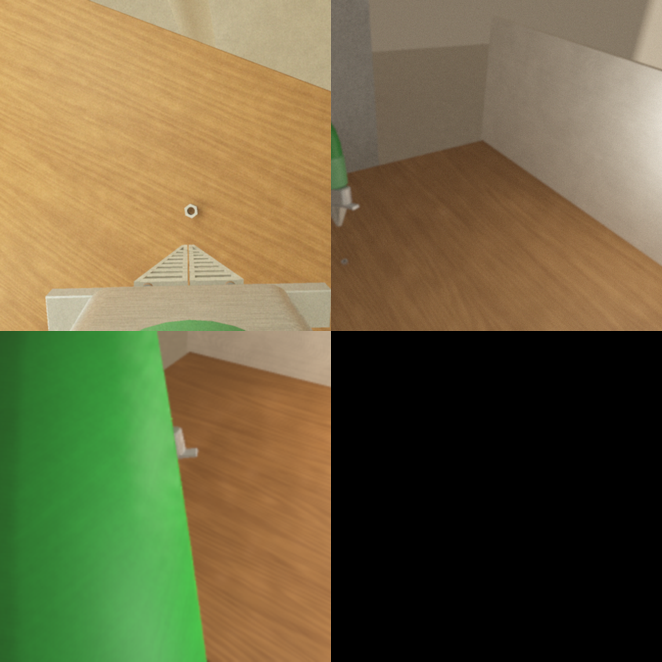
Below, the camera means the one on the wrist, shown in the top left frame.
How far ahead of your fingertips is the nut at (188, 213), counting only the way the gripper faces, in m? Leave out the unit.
0.095

